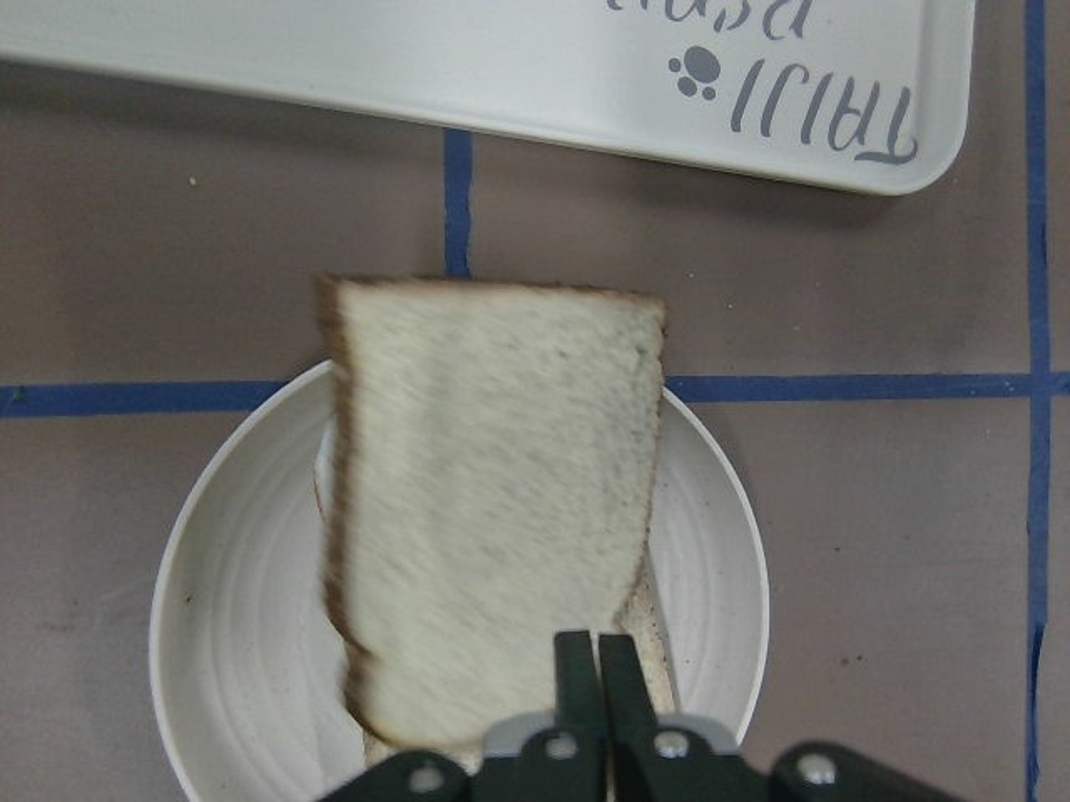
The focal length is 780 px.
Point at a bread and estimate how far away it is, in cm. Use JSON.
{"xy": [495, 416], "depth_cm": 21.4}
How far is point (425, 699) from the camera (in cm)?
21.4
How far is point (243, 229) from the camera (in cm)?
25.3
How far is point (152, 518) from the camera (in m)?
0.248
